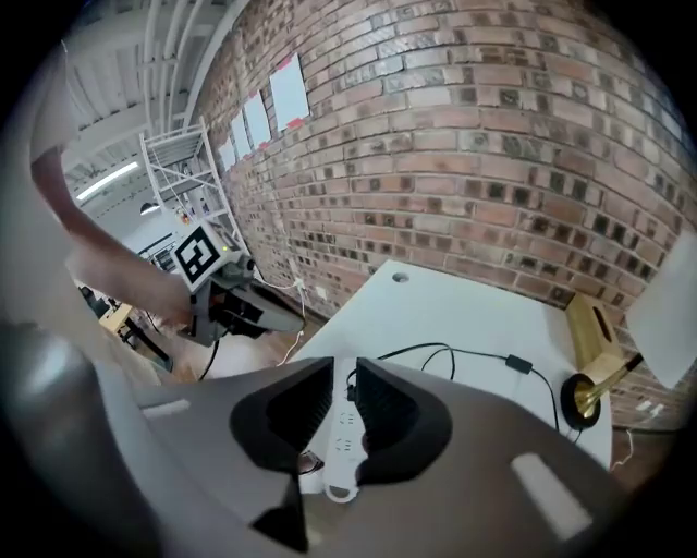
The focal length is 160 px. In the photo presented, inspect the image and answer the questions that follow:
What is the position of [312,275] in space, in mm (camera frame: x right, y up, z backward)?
(-244, 12, -1097)

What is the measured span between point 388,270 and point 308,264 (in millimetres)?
615

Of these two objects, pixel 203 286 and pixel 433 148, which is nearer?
pixel 203 286

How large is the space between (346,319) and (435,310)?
24.0cm

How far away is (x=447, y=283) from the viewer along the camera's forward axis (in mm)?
480

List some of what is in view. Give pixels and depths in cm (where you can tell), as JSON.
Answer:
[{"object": "brick wall", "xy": [490, 141]}, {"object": "black plug", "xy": [351, 392], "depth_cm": 27.7}]

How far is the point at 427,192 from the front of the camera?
16.55 inches

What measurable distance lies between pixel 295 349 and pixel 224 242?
1234 mm

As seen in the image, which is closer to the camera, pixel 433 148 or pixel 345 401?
pixel 345 401

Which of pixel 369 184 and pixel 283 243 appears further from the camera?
pixel 283 243

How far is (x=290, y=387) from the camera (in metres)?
0.067

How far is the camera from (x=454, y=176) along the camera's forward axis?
350mm

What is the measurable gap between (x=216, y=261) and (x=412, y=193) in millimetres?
511

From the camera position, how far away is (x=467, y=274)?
0.470 meters

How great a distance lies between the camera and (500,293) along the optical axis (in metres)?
0.400

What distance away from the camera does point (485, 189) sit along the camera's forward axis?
31.8 centimetres

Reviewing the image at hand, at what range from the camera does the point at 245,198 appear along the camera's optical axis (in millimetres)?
1122

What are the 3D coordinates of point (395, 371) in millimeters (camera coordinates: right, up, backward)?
(27, -53, -83)
